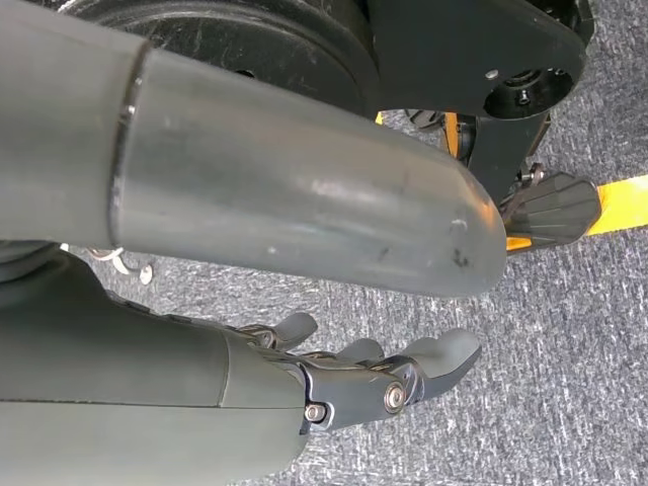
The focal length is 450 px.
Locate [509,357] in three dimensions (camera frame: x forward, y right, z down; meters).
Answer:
(0.685, 0.291, 0.180)

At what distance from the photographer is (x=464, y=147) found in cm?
39.3

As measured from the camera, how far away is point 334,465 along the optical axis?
85.6 centimetres

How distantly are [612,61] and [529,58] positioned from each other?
0.54m

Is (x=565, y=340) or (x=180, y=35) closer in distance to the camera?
(x=180, y=35)

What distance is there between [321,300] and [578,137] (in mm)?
553

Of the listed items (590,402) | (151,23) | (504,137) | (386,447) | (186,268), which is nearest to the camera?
(151,23)

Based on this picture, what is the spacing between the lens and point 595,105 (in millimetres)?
659

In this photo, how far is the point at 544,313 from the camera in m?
0.66

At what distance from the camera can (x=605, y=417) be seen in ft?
1.95

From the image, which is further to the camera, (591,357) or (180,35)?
(591,357)

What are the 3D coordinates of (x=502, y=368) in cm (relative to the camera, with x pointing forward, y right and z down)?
(68.9, 28.1, 19.7)

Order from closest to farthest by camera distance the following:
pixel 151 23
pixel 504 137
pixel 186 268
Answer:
1. pixel 151 23
2. pixel 504 137
3. pixel 186 268

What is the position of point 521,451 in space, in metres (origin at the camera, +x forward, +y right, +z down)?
(0.657, 0.298, 0.314)

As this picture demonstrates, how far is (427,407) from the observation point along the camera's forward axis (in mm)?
756

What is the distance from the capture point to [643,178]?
60.5 centimetres

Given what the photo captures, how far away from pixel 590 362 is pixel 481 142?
1.423ft

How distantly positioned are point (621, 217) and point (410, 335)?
0.39 meters

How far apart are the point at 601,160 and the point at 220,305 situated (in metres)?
0.86

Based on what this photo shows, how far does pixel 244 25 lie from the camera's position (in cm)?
15.1

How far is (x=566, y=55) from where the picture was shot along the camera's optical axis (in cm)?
24.9

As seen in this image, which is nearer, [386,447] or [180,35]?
[180,35]

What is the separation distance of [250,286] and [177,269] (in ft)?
0.92
